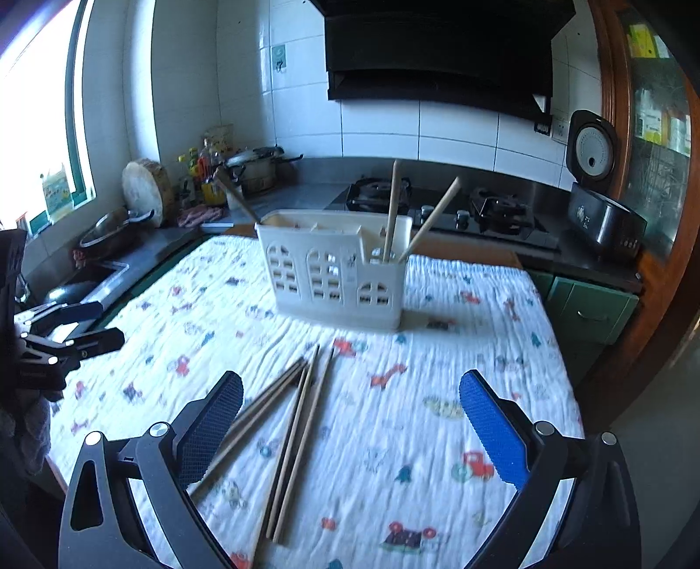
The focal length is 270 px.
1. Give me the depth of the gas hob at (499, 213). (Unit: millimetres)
743
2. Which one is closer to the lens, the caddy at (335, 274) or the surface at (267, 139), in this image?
caddy at (335, 274)
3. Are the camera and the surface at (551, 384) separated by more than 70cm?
Nope
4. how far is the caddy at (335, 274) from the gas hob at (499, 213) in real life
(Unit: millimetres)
701
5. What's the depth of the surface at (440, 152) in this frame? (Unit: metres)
0.936
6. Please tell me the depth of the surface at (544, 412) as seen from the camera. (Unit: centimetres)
23.1
